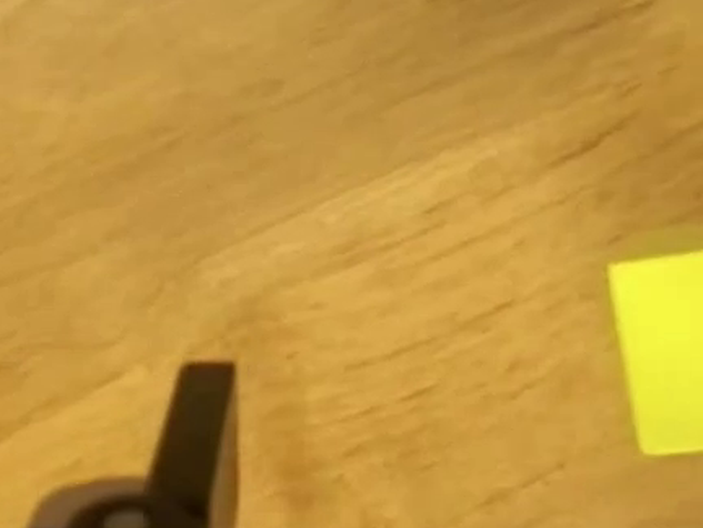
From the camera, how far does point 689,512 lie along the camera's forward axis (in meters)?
0.231

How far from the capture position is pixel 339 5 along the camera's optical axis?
22.8cm

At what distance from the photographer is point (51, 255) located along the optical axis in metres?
0.253

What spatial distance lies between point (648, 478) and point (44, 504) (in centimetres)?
13.0

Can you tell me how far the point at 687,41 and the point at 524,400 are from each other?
0.243ft

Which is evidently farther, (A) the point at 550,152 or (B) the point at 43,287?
(B) the point at 43,287

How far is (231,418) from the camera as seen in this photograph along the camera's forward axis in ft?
0.462

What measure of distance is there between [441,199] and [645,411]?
0.190 feet

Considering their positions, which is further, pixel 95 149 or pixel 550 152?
pixel 95 149

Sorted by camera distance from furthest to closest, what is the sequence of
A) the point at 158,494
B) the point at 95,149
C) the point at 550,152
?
the point at 95,149
the point at 550,152
the point at 158,494

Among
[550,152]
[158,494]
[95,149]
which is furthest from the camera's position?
[95,149]

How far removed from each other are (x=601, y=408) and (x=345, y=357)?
0.168ft

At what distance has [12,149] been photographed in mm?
251

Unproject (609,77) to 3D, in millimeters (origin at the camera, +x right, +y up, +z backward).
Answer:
(47, 34, -219)

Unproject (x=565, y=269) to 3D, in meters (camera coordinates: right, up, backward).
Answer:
(0.041, -0.001, -0.228)

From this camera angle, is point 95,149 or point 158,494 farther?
point 95,149

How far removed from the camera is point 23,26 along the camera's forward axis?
24.5 cm

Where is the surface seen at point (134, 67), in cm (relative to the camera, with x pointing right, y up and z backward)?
(-4.4, 4.0, -24.0)

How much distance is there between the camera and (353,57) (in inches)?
9.03

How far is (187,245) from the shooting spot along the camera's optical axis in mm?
246

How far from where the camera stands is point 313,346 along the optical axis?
0.243 m

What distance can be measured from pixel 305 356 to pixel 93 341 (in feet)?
0.155
